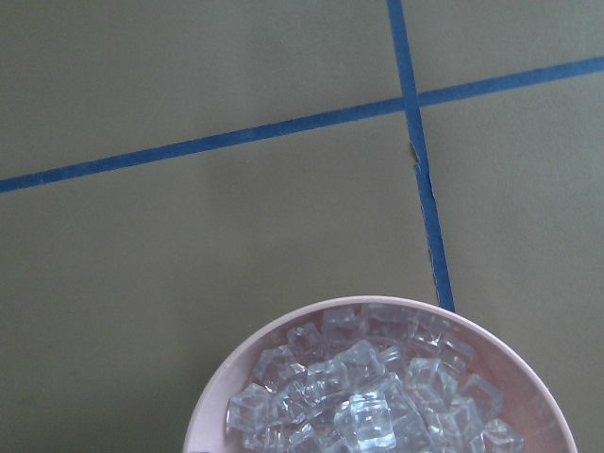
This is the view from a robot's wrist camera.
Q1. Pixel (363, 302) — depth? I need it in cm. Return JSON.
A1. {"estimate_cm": 21.9}

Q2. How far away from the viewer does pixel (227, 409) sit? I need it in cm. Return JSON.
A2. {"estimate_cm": 27.0}

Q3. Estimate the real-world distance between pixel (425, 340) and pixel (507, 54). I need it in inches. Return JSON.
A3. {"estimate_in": 8.1}

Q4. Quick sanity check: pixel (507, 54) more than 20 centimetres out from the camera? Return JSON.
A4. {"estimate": true}

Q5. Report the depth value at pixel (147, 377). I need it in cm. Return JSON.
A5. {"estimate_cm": 33.8}

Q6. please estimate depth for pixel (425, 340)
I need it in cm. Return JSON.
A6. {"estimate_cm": 25.1}

